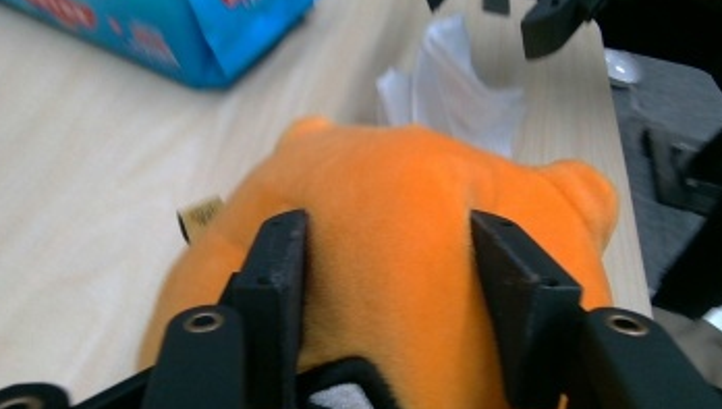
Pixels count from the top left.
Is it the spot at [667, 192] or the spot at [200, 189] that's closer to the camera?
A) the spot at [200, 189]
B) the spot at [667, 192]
A) the spot at [200, 189]
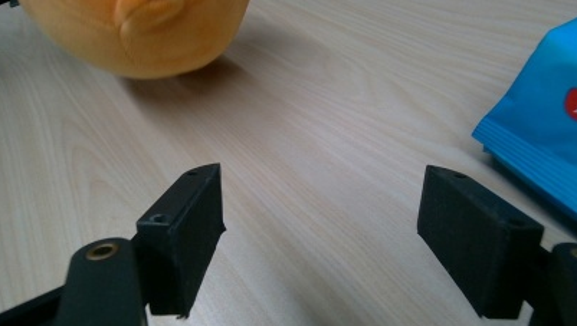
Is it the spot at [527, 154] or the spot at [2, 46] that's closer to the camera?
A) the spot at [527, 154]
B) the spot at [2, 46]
A) the spot at [527, 154]
